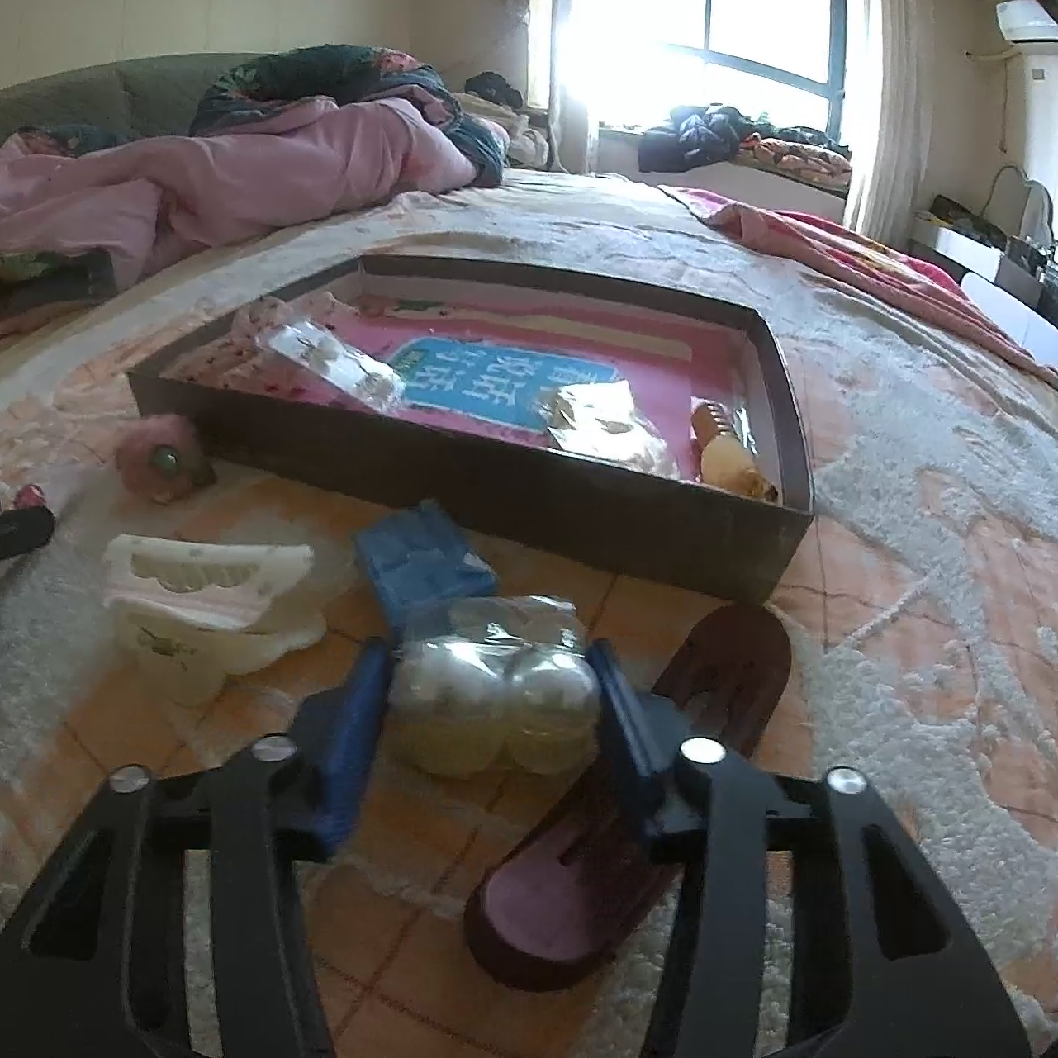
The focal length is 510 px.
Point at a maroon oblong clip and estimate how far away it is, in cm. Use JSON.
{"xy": [733, 671], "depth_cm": 11.4}
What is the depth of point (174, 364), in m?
0.228
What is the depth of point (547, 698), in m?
0.095
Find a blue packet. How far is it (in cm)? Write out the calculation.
Pixel: (423, 563)
Edges: (373, 589), (468, 541)
Size in the image = √((468 − 373)² + (589 − 541)²) = 106 px
Physical size ≈ 2.8 cm
Distance from the camera = focal length × physical size ÷ size in the image = 510 × 2.8 ÷ 106 = 13.5 cm
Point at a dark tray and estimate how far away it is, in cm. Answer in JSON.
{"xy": [493, 489], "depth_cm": 15.6}
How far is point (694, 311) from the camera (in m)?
0.292
